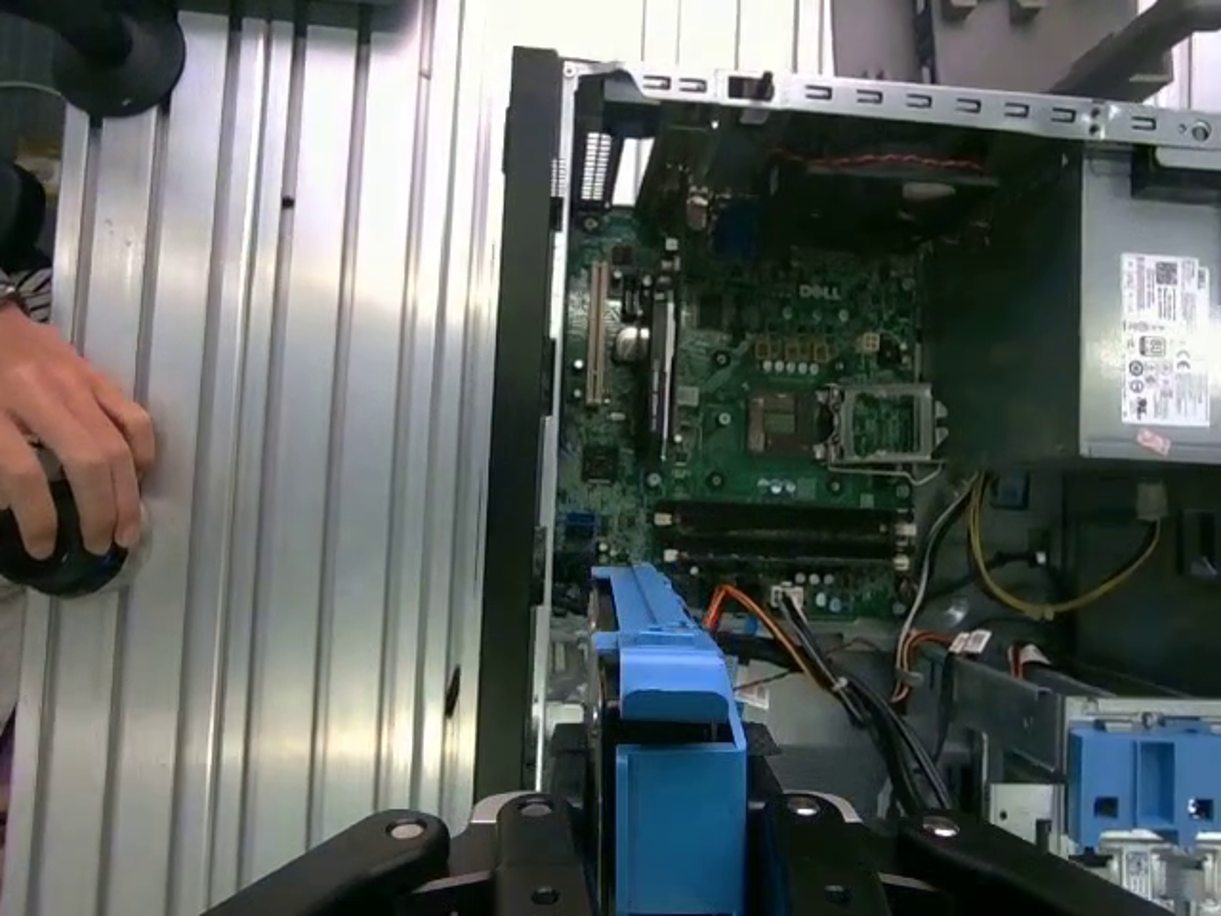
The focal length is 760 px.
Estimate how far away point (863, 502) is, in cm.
47.0
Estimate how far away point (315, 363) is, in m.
0.469
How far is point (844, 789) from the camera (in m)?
0.478
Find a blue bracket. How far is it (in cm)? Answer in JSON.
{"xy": [1147, 777], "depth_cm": 31.8}
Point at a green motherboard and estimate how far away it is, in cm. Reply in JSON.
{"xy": [760, 334], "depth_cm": 47.0}
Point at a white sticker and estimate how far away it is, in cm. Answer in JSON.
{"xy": [1168, 291], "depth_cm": 33.9}
